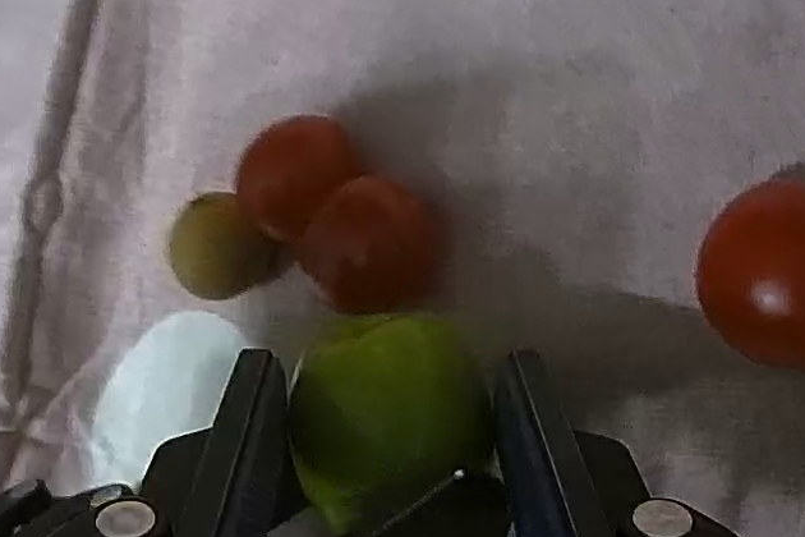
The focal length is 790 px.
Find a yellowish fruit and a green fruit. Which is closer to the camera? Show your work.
Yellowish fruit: at (215, 247), depth ≈ 17.9 cm
Green fruit: at (385, 413), depth ≈ 10.9 cm
Compare the depths: 10.9 < 17.9
Closer: green fruit
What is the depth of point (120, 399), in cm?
20.8
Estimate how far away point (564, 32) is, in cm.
16.3
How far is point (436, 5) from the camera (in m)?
0.19
